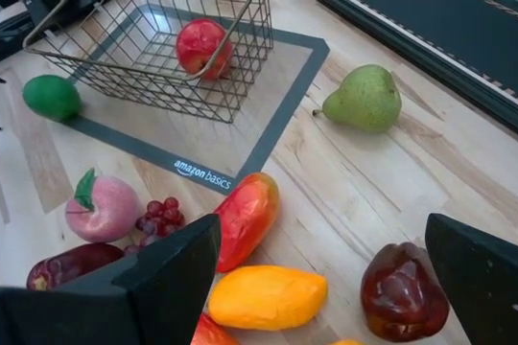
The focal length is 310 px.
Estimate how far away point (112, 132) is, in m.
0.473
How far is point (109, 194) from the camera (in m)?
0.339
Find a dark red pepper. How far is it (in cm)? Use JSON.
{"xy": [55, 271], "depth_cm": 29.4}
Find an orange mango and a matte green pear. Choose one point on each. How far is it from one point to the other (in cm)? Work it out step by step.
Orange mango: pixel (268, 297), depth ≈ 28.4 cm
Matte green pear: pixel (362, 105), depth ≈ 35.9 cm
Difference in the image plane ≈ 21.6 cm
Depth difference = 35.9 - 28.4 = 7.5 cm
Distance = √(difference in the image plane² + depth difference²) = √(21.6² + 7.5²) = 22.9 cm
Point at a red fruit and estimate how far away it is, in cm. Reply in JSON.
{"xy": [201, 34], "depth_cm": 41.9}
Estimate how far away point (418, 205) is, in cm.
35.5
